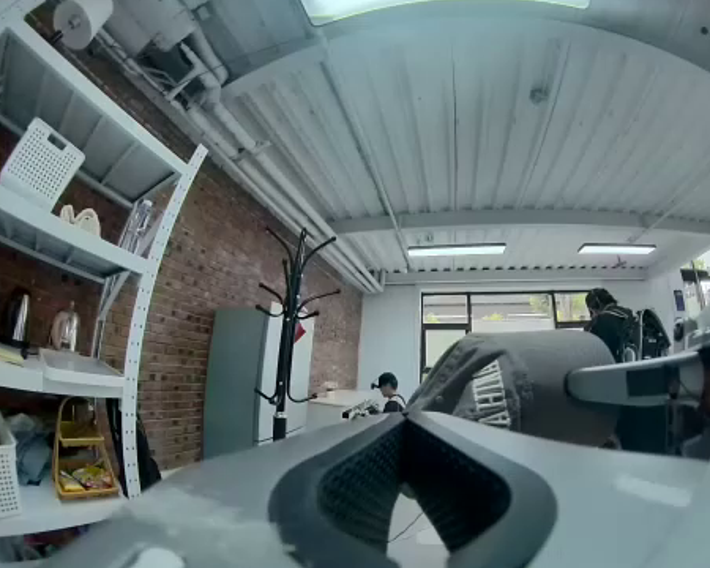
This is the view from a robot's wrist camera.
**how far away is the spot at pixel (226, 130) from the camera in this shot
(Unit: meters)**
1.418 meters

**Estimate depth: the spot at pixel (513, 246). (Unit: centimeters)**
302.5 centimeters

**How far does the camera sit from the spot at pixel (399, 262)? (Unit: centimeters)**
400.8 centimeters

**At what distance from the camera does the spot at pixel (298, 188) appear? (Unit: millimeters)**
2482 millimeters

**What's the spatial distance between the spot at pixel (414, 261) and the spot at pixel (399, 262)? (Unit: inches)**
9.7 inches

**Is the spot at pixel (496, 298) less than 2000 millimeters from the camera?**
no

